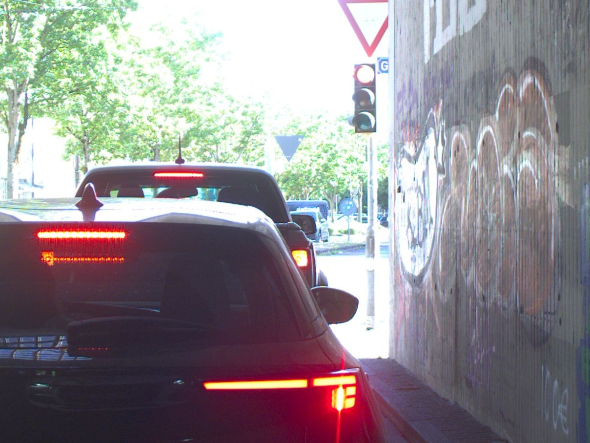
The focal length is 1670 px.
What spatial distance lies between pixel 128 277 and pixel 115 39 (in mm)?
51444

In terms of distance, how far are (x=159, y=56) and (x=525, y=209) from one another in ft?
190

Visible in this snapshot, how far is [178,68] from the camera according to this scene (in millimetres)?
66895

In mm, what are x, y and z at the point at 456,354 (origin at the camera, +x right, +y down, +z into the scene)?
(1212, 997, 12649)

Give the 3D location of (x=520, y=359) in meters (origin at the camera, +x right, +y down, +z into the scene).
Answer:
(1.35, 0.82, 10.08)

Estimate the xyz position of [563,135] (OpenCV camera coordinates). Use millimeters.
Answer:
(1411, -448, 8843)

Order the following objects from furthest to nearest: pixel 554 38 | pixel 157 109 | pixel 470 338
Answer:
pixel 157 109 > pixel 470 338 > pixel 554 38

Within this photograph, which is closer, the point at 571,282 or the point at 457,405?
the point at 571,282

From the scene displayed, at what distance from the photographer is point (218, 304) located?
465cm

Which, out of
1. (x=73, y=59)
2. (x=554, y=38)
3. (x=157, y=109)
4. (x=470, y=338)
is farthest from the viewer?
(x=157, y=109)

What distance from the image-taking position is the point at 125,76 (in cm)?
5782

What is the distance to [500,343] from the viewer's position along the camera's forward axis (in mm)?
10726

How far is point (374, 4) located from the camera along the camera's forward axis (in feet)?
64.7

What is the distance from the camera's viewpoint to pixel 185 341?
4.40 metres

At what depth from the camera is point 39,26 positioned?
53.7 meters

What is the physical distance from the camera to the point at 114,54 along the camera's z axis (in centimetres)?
5643

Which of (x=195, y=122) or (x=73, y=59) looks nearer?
(x=73, y=59)

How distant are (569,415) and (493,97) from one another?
294cm

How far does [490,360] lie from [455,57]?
268 cm

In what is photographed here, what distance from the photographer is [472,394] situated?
11894 mm

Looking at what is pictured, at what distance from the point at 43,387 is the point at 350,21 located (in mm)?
15786

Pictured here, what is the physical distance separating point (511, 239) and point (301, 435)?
243 inches

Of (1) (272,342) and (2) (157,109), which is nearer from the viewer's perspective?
(1) (272,342)
